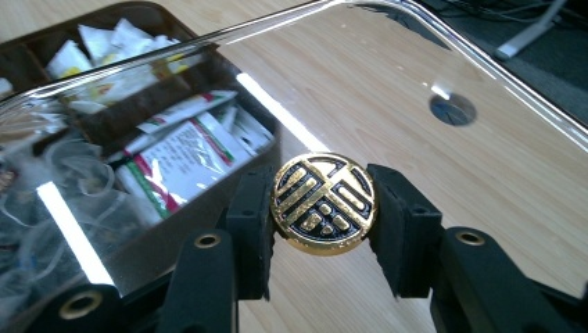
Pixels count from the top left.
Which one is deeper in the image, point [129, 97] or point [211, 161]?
point [129, 97]
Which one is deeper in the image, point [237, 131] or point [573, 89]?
point [573, 89]
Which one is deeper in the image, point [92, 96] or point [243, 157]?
point [92, 96]
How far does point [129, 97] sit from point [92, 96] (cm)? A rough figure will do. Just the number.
4
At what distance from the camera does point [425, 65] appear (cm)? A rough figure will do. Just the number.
36
